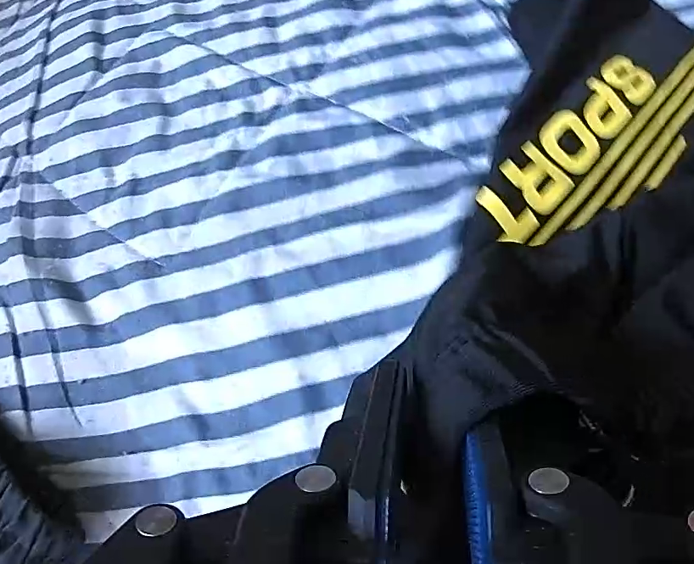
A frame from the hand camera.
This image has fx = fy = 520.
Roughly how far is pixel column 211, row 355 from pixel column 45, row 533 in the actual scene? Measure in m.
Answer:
Just about 0.093 meters.
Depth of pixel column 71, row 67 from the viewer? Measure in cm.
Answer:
The camera is 26.2 centimeters from pixel column 71, row 67.
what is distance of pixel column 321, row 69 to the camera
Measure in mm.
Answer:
Somewhere near 240 millimeters.
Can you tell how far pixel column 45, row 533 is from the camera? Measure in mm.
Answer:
I'd say 139 millimeters.
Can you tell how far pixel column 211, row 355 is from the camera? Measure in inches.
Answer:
Somewhere near 7.5 inches.
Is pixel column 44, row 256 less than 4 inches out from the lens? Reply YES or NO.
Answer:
NO
